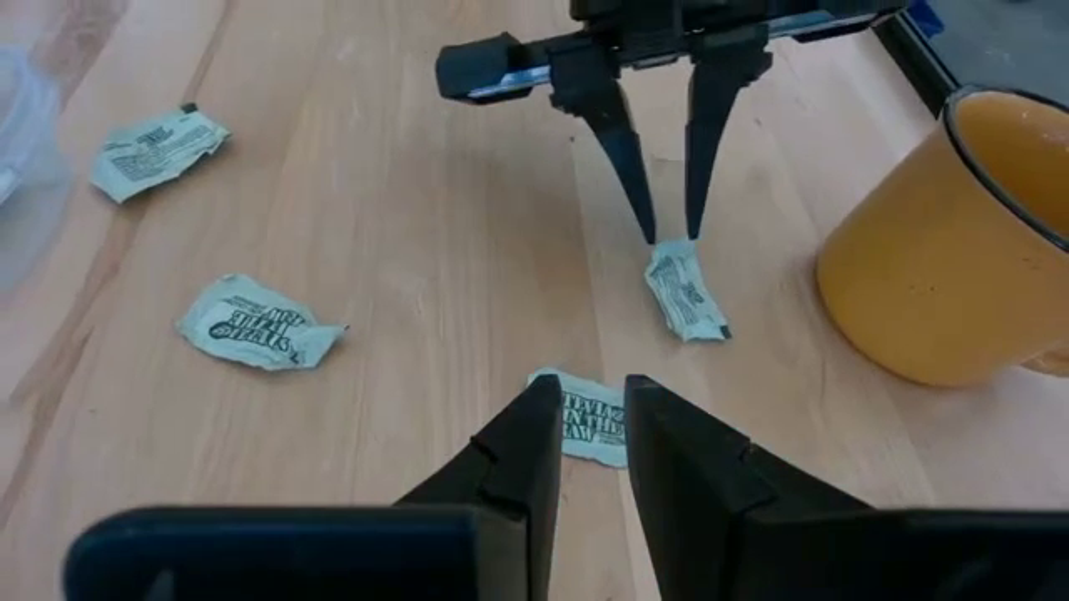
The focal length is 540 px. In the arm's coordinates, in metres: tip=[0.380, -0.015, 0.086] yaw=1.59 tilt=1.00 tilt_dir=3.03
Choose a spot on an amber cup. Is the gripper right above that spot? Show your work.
Amber cup: at (944, 257)
Spot straight below the gripper: (514, 516)
Gap right in the image ≈ 0.156 m
Gap up in the image ≈ 0.088 m
Image right, in the arm's axes = (cos(yaw), sin(yaw)) = (cos(1.59), sin(1.59)) = (-0.019, 1.000)
Image up, in the arm's axes = (-sin(yaw), cos(yaw)) = (-1.000, -0.019)
Move = gap right · image right + gap up · image up = 0.156 · (-0.019, 1.000) + 0.088 · (-1.000, -0.019) = (-0.091, 0.154) m
Goal = tip + move = (0.380, -0.015) + (-0.091, 0.154) = (0.289, 0.139) m
Length of the move = √((-0.091)² + 0.154²) = 0.179 m
Lined up (within 0.02 m)? 0.179 ≥ 0.02, so no
